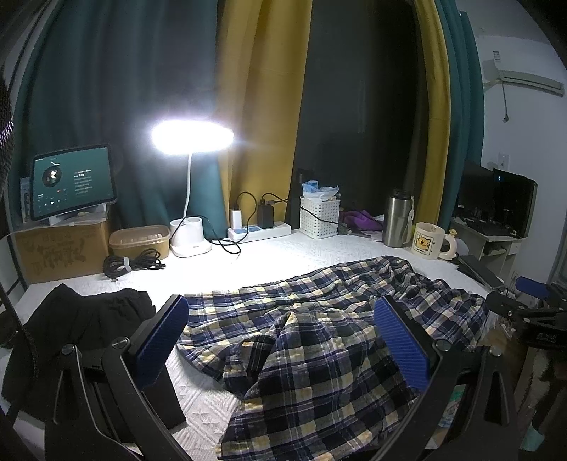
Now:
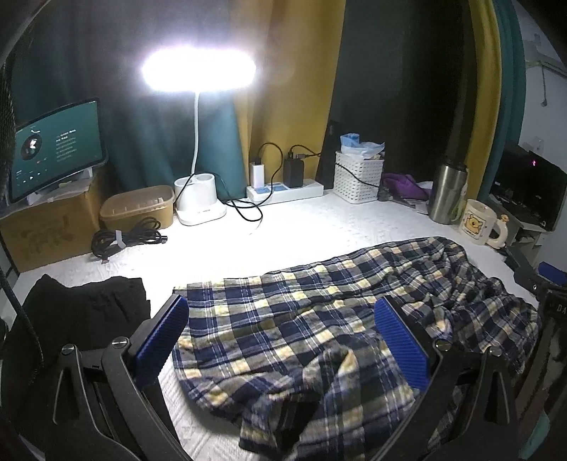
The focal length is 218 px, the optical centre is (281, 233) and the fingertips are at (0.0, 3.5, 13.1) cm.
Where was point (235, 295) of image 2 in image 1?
[220, 301]
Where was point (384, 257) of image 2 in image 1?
[335, 274]
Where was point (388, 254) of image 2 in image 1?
[339, 271]
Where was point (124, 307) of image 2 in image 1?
[136, 308]
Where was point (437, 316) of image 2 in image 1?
[372, 306]
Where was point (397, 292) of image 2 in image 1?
[345, 297]
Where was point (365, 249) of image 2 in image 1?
[320, 269]
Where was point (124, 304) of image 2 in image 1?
[136, 306]
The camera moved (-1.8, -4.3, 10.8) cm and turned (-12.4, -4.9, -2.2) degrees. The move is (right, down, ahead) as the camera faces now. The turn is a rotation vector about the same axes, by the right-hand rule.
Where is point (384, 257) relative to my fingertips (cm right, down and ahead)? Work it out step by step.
Same point in image 1: (335, 274)
Lens distortion: too large to triangulate
Depth by eye ~ 30.8 cm
Right of the camera ~ 15.8 cm
Down from the camera ~ 3.7 cm
Offset = (right, down, depth) - fingertips = (15.8, 3.7, 30.8) - (0.0, 3.5, 13.1) = (15.8, 0.2, 17.7) cm
Between the fingers? no
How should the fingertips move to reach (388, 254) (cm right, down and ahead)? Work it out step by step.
Same point in image 1: (339, 271)
Lens distortion: too large to triangulate
Depth by eye ~ 31.4 cm
Right of the camera ~ 16.9 cm
Down from the camera ~ 3.2 cm
Offset = (right, down, depth) - fingertips = (16.9, 3.2, 31.4) - (0.0, 3.5, 13.1) = (16.9, -0.3, 18.3) cm
Between the fingers? no
